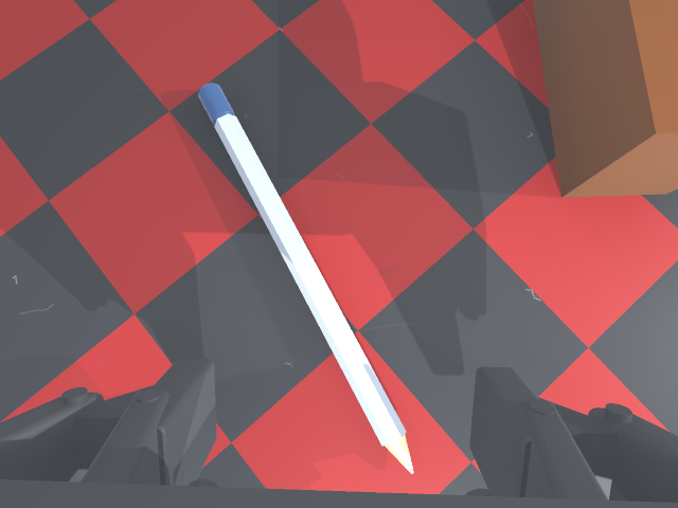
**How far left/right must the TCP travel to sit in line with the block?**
70 mm right

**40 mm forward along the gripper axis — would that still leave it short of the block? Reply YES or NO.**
NO

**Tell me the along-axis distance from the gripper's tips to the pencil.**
Roughly 22 mm

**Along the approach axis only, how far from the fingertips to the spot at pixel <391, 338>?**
Roughly 22 mm

